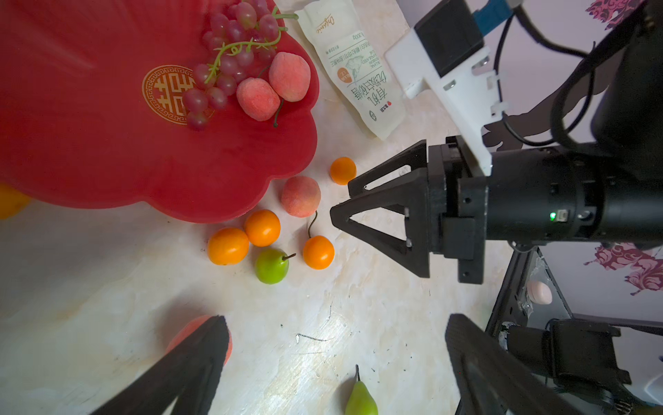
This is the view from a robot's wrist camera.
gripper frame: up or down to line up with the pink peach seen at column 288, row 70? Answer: up
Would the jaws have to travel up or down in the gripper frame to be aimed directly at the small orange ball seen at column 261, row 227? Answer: down
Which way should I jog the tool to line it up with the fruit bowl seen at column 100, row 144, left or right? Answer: left
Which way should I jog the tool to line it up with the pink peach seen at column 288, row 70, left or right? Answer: left
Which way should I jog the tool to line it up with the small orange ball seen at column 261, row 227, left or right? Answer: left
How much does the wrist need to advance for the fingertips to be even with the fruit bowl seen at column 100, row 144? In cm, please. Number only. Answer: 11.5
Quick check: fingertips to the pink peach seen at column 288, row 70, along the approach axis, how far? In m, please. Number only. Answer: 0.190
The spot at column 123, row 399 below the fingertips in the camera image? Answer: yes
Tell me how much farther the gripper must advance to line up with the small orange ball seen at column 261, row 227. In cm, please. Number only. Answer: 11.6
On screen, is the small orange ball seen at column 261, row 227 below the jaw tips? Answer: no
